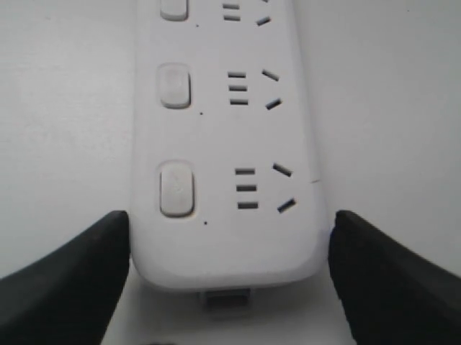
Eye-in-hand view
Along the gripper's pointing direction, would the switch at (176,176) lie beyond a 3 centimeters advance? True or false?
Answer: False
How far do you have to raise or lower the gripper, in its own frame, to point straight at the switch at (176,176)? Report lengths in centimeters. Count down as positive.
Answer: -2.2
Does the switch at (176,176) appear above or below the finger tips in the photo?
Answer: Above
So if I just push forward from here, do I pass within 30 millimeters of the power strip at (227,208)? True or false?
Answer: True
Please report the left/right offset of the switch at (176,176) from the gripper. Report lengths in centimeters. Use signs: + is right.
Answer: -2.0
